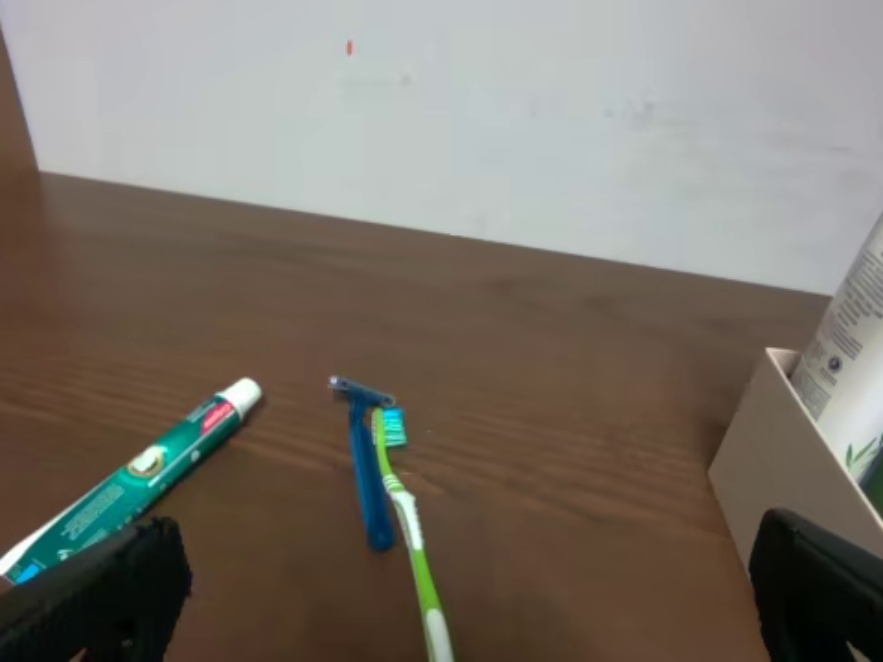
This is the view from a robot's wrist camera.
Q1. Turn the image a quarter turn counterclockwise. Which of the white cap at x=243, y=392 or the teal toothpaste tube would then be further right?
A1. the teal toothpaste tube

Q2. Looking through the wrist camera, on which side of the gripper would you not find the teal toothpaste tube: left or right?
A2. right

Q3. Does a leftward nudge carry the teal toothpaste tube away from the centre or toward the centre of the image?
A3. away from the centre

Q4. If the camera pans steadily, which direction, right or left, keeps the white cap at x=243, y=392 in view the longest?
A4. left

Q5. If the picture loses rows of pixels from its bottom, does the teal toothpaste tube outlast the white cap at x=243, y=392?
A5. no

